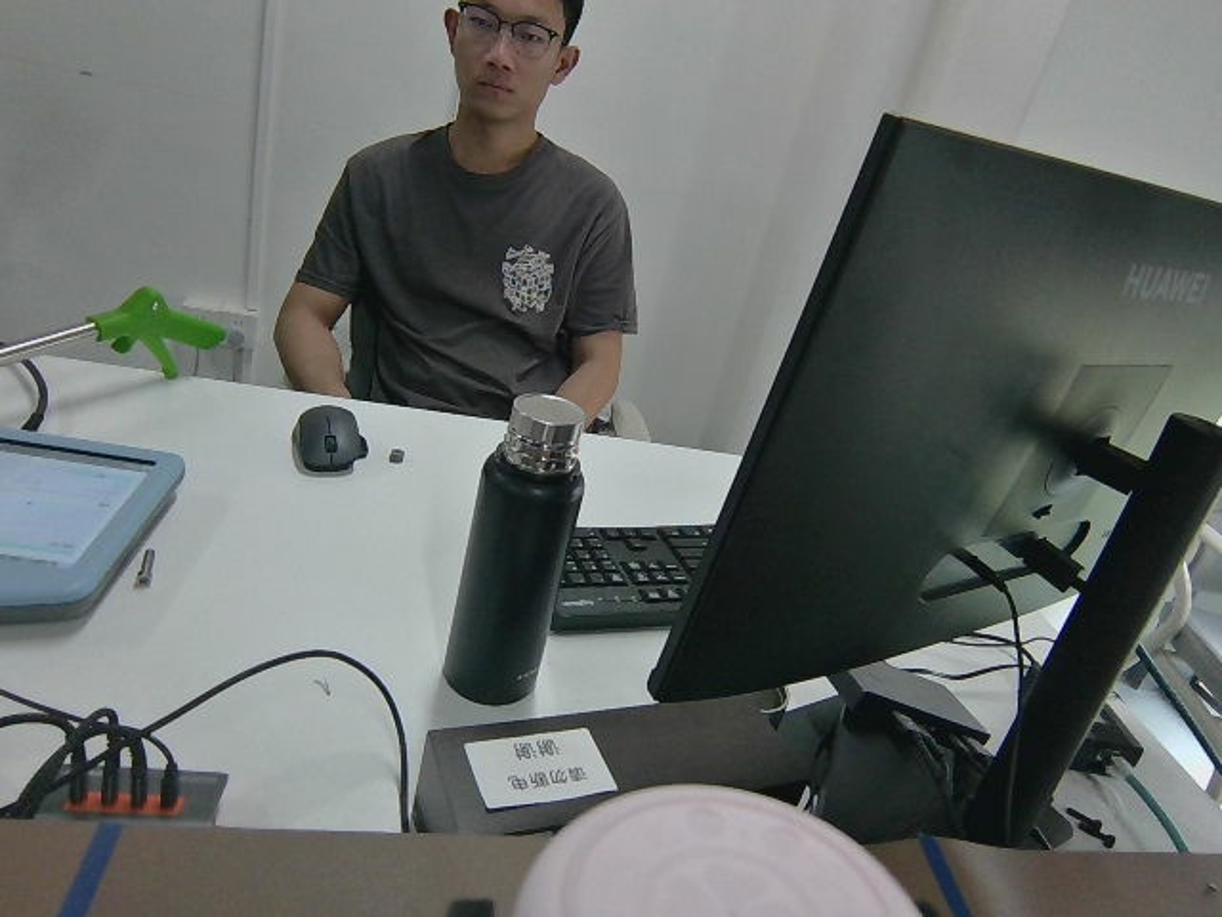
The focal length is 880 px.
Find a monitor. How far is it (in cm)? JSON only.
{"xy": [955, 419], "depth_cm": 46.2}
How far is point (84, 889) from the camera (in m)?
0.352
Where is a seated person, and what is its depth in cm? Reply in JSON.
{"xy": [478, 249], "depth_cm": 135.1}
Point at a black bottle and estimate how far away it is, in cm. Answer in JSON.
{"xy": [510, 554], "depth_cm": 58.7}
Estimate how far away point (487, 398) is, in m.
1.336
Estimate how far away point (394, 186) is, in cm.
134.5
